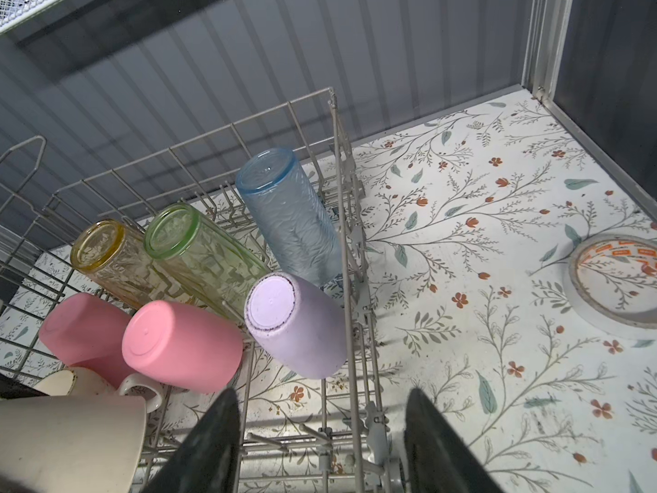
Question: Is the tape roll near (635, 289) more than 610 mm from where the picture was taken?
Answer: no

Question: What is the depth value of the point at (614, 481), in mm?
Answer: 243 mm

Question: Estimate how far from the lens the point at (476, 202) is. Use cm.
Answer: 41.4 cm

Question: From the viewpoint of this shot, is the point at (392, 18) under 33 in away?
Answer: yes

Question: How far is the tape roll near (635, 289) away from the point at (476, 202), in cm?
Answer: 17.4 cm

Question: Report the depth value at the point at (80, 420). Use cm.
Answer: 21.9 cm

